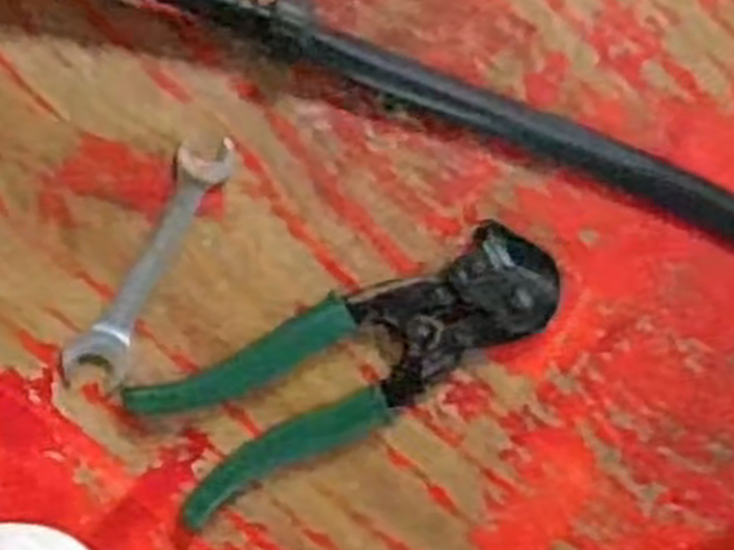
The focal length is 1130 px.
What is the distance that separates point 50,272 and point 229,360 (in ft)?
0.316

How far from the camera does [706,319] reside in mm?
603

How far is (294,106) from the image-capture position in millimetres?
573

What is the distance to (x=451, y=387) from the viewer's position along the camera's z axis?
1.893 feet

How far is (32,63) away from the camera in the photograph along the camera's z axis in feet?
1.812

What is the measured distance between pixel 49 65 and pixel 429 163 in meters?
0.193

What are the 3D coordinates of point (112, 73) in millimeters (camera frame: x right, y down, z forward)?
(-124, -97, 557)

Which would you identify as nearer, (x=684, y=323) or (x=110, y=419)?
(x=110, y=419)

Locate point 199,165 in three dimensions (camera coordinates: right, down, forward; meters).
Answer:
(-0.083, -0.053, 0.562)

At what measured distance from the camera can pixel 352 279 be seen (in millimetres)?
574

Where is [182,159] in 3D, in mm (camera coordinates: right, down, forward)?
(-91, -56, 560)

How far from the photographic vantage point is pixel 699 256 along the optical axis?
0.599 metres

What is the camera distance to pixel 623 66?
2.013 ft

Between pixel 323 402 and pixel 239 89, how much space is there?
6.32 inches

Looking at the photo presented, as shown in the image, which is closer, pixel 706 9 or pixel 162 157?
pixel 162 157

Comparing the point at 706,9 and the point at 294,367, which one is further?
the point at 706,9

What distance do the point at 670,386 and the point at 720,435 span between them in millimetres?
40

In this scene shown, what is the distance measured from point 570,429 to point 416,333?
0.098m

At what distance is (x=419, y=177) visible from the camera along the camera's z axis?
58.2 centimetres

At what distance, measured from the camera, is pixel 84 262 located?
1.802ft

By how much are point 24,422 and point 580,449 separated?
11.10 inches
